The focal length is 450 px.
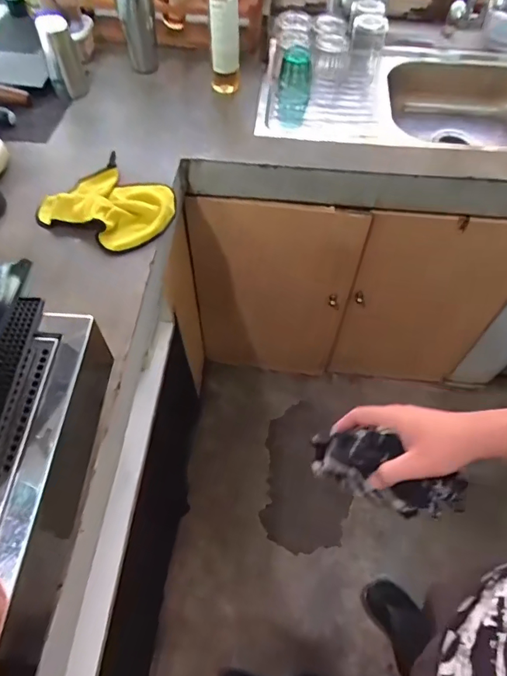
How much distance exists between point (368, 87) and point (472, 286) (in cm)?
57.1

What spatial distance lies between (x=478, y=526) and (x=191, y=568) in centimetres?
81.2

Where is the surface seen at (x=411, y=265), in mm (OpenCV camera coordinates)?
(394, -180, 1134)

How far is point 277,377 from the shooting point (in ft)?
4.974

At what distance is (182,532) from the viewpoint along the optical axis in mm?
1241

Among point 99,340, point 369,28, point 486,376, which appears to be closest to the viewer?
point 99,340

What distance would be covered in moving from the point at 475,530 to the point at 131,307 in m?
1.157

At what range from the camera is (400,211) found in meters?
0.989

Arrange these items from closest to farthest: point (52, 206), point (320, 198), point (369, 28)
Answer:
point (52, 206) < point (320, 198) < point (369, 28)

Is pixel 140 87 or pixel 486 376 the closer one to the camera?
pixel 140 87

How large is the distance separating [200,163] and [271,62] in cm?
42.1

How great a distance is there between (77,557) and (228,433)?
0.908 metres

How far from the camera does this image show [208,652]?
3.774ft

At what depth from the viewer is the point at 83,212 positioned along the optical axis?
2.576 ft

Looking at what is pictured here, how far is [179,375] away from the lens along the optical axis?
140.1 cm

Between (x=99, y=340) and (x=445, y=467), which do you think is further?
(x=99, y=340)

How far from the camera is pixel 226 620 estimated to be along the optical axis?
118.6 cm

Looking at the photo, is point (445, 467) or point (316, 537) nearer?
point (445, 467)

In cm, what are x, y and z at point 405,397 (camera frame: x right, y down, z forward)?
(53.1, 20.7, 158.5)

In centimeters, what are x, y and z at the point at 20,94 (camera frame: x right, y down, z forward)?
(-51.3, -53.6, 99.9)

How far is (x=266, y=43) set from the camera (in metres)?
1.189

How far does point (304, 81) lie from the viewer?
1066 mm

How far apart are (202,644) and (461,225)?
47.08 inches
